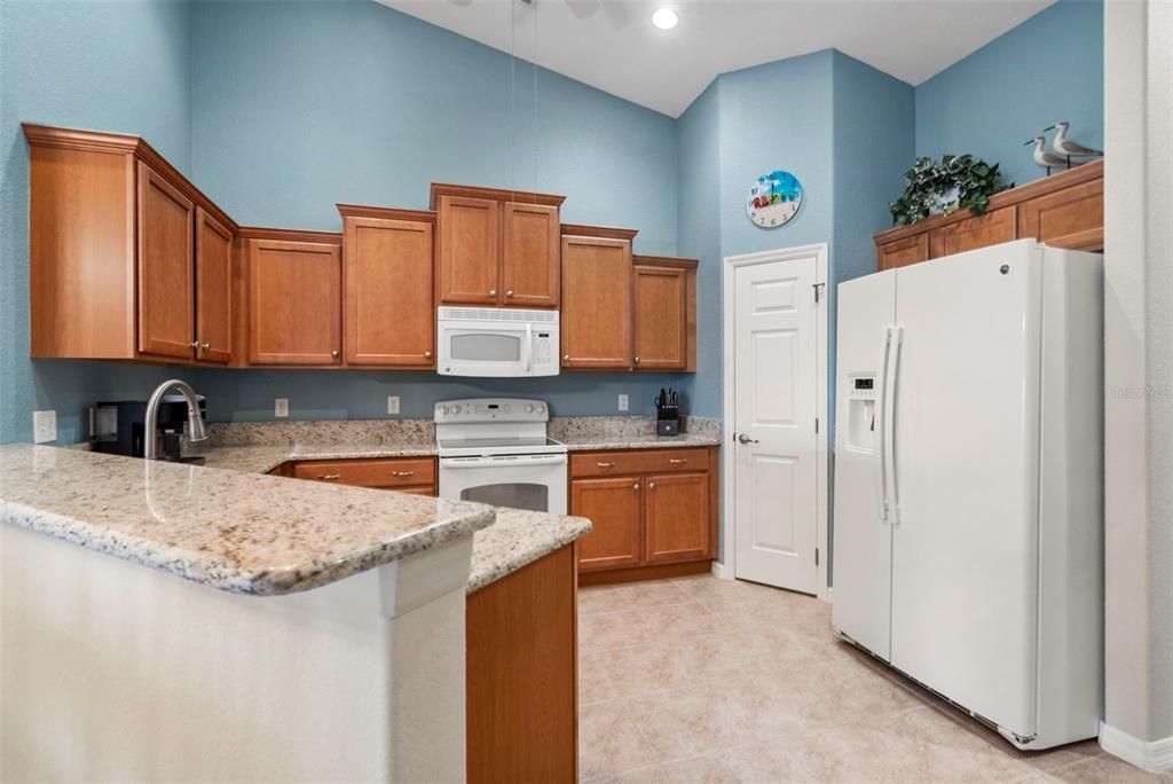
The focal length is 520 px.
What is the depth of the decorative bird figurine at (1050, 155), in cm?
251.0
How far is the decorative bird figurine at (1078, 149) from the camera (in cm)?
239.3
